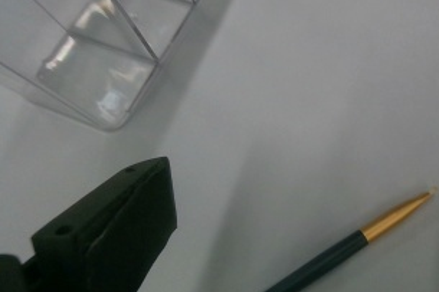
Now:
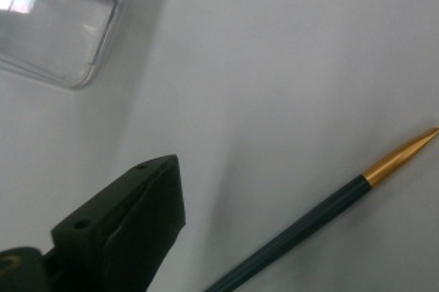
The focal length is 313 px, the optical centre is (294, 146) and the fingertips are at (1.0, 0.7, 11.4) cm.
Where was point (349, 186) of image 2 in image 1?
[348, 239]
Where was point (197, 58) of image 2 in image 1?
[220, 114]
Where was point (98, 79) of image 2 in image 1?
[130, 125]
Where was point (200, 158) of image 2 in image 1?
[210, 201]
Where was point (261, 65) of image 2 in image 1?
[274, 123]
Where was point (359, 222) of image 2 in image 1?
[356, 276]
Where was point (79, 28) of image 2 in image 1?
[123, 81]
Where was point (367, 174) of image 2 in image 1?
[365, 230]
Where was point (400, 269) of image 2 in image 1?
out of view
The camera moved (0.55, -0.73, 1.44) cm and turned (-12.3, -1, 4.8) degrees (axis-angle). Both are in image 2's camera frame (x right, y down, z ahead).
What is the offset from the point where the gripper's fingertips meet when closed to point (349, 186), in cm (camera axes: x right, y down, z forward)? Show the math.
Match in image 1: (348, 239)
Lens distortion: small
With the camera's turn undone = (348, 239) rotated by (12.3, 1, -4.8) degrees = (356, 165)
Parallax in y = 165 - 186 = -21 px
Pixels from centre = 165 - 146 = 19 px
Depth = (focal length * move down - pixels from centre * move ahead) / parallax = (313 * (-0.73) - 19 * 1.44) / (-21) = (-228.49 - 27.36) / (-21) = -255.85 / (-21) = 12.2 cm
Right of the camera = (x - centre x) * depth / focal length = (349 - 294) * 12.2 / 313 = 2.1 cm
Down from the camera = (y - centre y) * depth / focal length = (186 - 146) * 12.2 / 313 = 1.6 cm
Offset = (right, down, depth) - fingertips = (2.1, 1.6, 12.2) - (1.0, 0.7, 11.4) = (1.1, 0.9, 0.8) cm
Is that point where the fingertips would close? yes
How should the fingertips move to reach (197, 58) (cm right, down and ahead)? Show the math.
Match in image 1: (220, 114)
Lens distortion: small
With the camera's turn undone = (220, 114) rotated by (12.3, 1, -4.8) degrees = (217, 50)
Parallax in x = 217 - 197 = 20 px
Pixels from centre = 217 - 294 = -77 px
Depth = (focal length * move right - pixels from centre * move ahead) / parallax = (313 * 0.55 - (-77) * 1.44) / 20 = (172.15 - (-110.88)) / 20 = 283.03 / 20 = 14.2 cm
Right of the camera = (x - centre x) * depth / focal length = (197 - 294) * 14.2 / 313 = -4.4 cm
Down from the camera = (y - centre y) * depth / focal length = (58 - 146) * 14.2 / 313 = -4.0 cm
Offset = (right, down, depth) - fingertips = (-4.4, -4.0, 14.2) - (1.0, 0.7, 11.4) = (-5.4, -4.7, 2.8) cm
Is that point where the fingertips would close? no
